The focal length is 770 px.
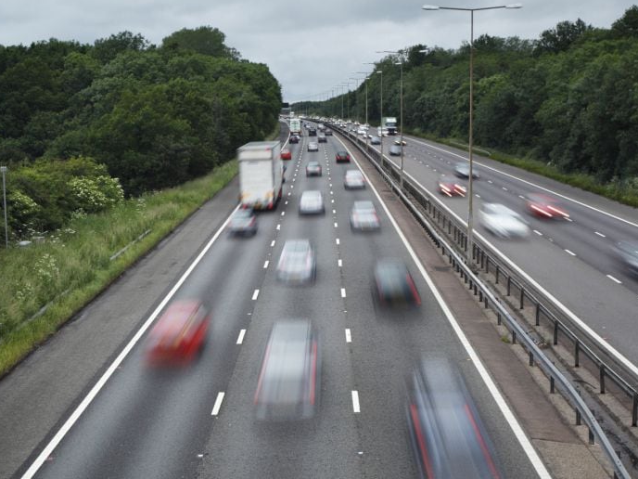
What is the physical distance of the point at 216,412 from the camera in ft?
59.8

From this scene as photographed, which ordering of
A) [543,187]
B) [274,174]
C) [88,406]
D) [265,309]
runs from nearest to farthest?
[88,406]
[265,309]
[274,174]
[543,187]

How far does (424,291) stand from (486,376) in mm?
10066

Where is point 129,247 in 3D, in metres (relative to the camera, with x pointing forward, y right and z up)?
(39.19, -9.75, -0.40)

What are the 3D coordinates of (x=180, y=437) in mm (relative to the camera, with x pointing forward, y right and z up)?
(16818, -3036, -4326)

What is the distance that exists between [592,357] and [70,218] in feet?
131

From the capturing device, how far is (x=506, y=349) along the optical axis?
23.0 meters

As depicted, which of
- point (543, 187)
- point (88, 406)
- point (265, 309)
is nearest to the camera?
point (88, 406)

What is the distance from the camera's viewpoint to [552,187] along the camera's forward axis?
66.0 m

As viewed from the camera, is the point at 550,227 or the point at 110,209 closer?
the point at 550,227

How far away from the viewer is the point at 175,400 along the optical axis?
62.8 feet

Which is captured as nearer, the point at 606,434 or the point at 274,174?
the point at 606,434

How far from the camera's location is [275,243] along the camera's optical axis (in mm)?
42193

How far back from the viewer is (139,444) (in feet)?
54.0

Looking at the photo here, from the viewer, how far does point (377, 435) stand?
54.9 ft

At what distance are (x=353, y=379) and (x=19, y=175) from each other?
1405 inches

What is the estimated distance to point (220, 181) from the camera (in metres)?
70.5

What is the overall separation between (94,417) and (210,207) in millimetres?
39798

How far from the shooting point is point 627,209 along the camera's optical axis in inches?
2093

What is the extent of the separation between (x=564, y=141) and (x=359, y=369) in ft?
213

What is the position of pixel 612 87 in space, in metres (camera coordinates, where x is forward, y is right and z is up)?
(66.80, 25.41, 13.15)

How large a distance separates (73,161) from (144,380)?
46.7 metres

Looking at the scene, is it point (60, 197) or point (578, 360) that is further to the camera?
point (60, 197)
